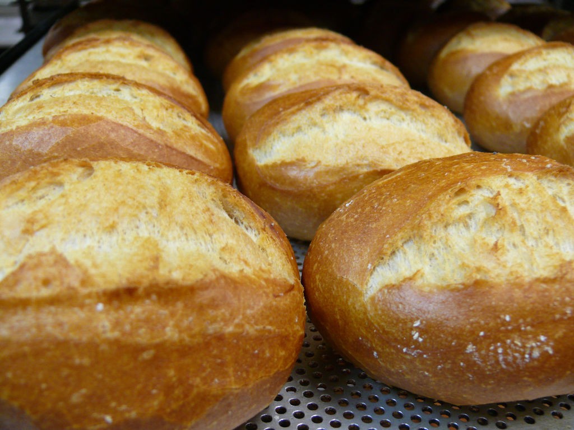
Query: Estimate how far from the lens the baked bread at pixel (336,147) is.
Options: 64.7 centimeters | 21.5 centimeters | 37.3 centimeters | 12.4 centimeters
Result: 37.3 centimeters
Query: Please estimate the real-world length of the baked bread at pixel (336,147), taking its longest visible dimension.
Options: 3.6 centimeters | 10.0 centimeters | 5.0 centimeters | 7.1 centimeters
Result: 10.0 centimeters
